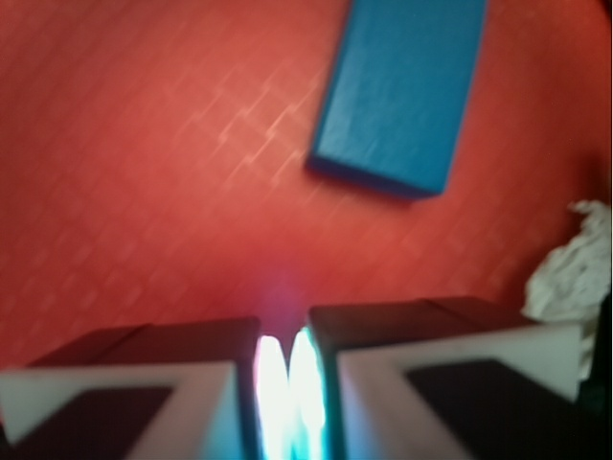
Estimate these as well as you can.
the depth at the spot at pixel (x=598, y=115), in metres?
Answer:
0.085
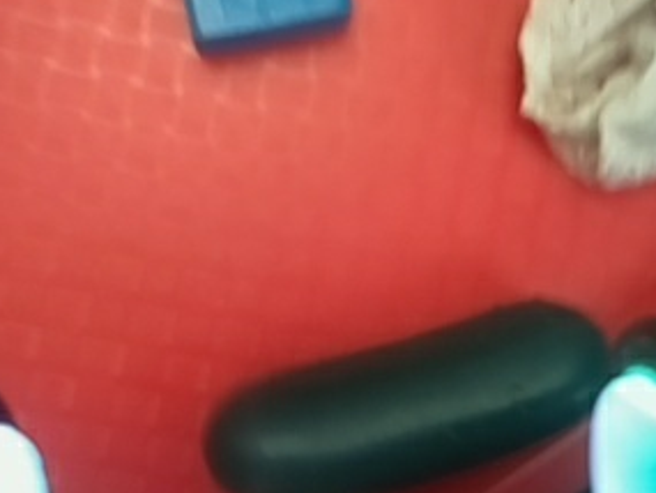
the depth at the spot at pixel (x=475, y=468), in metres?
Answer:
0.144
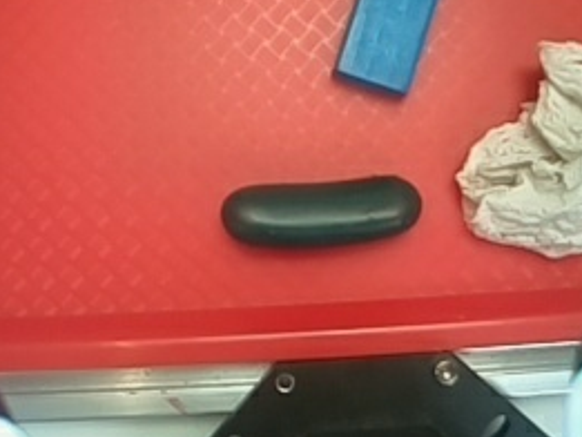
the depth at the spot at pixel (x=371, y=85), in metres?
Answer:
0.279
